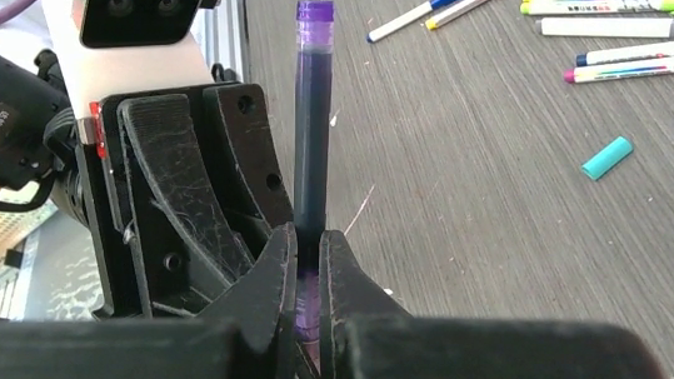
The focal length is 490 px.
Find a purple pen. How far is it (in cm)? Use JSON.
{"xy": [314, 14], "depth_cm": 11.9}
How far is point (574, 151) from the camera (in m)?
0.34
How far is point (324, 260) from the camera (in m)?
0.12
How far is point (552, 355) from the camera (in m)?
0.03
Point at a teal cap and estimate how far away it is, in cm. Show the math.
Pixel: (597, 166)
Edge pixels: (587, 174), (628, 141)
Span in the image = sqrt((628 - 587)**2 + (174 - 141)**2) = 53 px
True span ~ 3.2 cm
Distance = focal length * true span / span in the image = 490 * 3.2 / 53 = 29.6 cm
